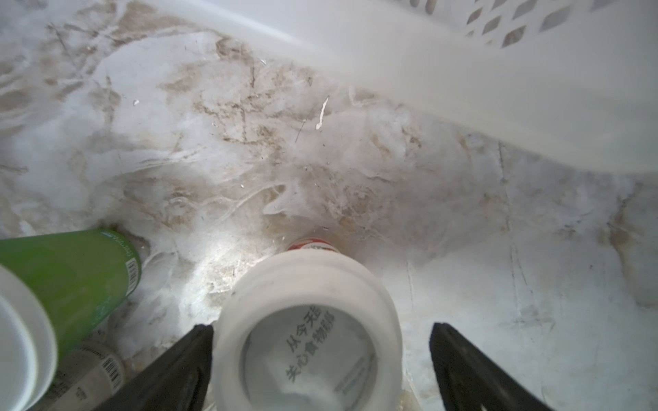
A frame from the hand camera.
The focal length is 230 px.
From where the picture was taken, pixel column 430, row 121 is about 144 millimetres away.
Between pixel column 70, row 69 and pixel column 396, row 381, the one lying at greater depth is pixel column 70, row 69.
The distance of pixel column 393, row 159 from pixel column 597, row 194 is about 139 millimetres.
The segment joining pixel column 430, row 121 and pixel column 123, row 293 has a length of 209 millimetres.
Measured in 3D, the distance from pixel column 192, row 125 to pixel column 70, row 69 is 74 millimetres.
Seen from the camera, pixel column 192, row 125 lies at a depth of 140 millimetres.
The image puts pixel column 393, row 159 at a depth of 146 millimetres.
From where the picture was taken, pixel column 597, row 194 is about 153 millimetres away.
